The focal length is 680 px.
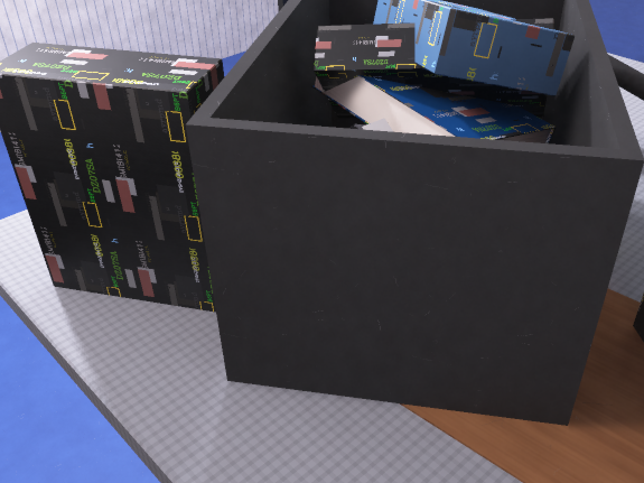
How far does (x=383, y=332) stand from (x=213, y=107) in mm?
189

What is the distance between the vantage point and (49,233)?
1.972 ft

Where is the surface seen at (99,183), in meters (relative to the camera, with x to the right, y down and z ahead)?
(-0.178, -0.046, 0.552)

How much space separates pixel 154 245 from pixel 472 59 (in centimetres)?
29.7

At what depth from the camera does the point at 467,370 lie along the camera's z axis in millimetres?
476

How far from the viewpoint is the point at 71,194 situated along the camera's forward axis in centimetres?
56.8

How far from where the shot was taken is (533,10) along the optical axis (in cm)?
67.8

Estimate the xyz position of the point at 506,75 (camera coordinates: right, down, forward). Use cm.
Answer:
(13.8, -12.4, 50.6)

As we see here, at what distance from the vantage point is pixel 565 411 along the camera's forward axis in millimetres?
480

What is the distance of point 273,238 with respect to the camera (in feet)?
1.454

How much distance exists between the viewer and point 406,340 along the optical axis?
47.2cm

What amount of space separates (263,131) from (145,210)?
0.195 m

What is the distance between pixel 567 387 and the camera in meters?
0.466

